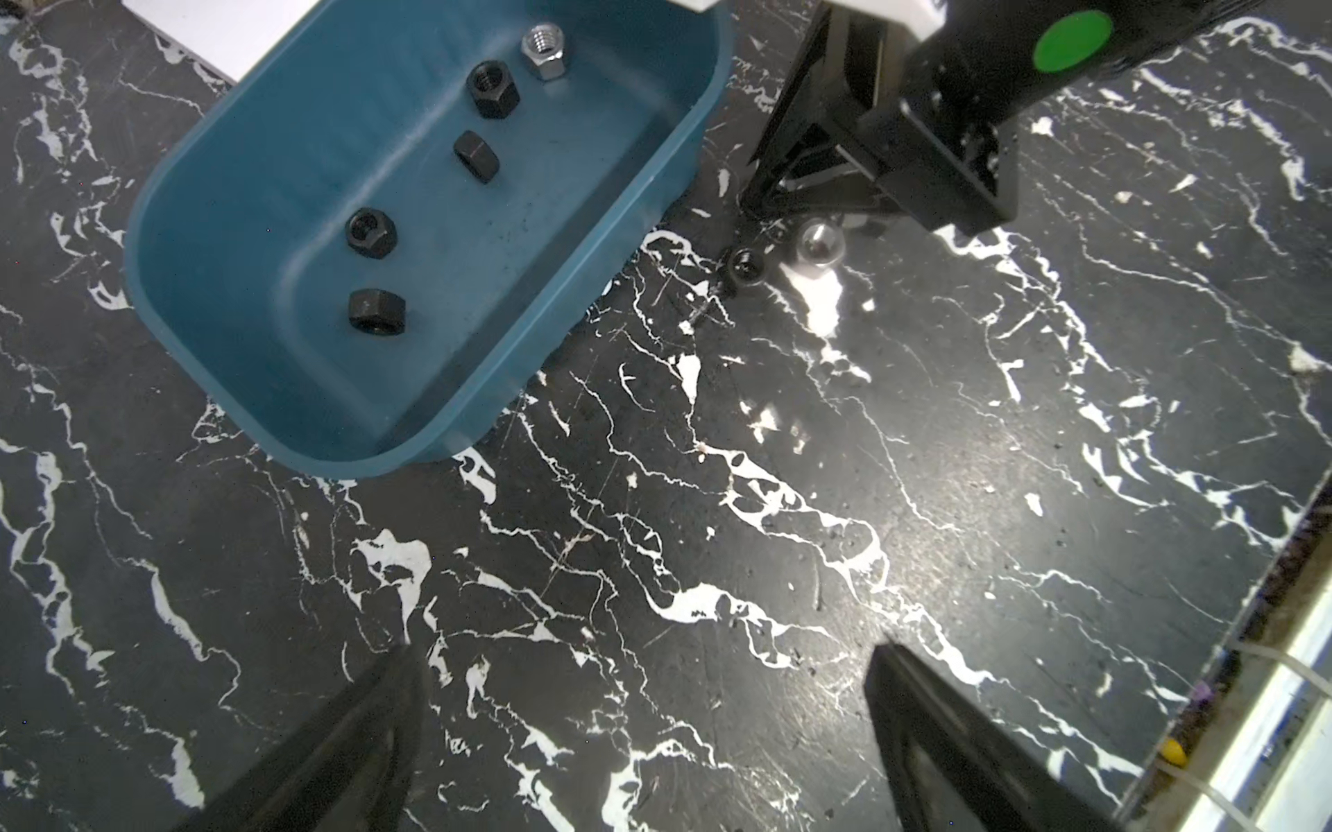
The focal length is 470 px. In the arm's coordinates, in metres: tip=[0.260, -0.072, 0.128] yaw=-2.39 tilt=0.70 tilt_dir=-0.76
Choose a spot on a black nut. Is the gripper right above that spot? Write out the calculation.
Black nut: pixel (372, 235)
Where the gripper would land: (665, 586)
Gap right in the image ~ -0.148 m
Gap up in the image ~ 0.158 m
Image right, in the arm's axes = (cos(yaw), sin(yaw)) = (cos(-2.39), sin(-2.39)) = (-0.731, -0.683)
Image up, in the arm's axes = (-sin(yaw), cos(yaw)) = (0.683, -0.731)
Move = gap right * image right + gap up * image up = -0.148 * (-0.731, -0.683) + 0.158 * (0.683, -0.731) = (0.216, -0.014) m
Goal = tip + move = (0.260, -0.072) + (0.216, -0.014) = (0.476, -0.086) m
Distance to move = sqrt(0.216**2 + (-0.014)**2) = 0.216 m
Lined up (within 0.02 m)? 0.216 >= 0.02, so no
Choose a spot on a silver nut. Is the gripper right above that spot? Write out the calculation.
Silver nut: pixel (543, 41)
Where the gripper would land: (665, 586)
Gap right in the image ~ -0.064 m
Gap up in the image ~ 0.265 m
Image right, in the arm's axes = (cos(yaw), sin(yaw)) = (cos(-2.39), sin(-2.39)) = (-0.731, -0.683)
Image up, in the arm's axes = (-sin(yaw), cos(yaw)) = (0.683, -0.731)
Move = gap right * image right + gap up * image up = -0.064 * (-0.731, -0.683) + 0.265 * (0.683, -0.731) = (0.228, -0.150) m
Goal = tip + move = (0.260, -0.072) + (0.228, -0.150) = (0.488, -0.222) m
Distance to move = sqrt(0.228**2 + (-0.150)**2) = 0.273 m
Lined up (within 0.02 m)? 0.273 >= 0.02, so no
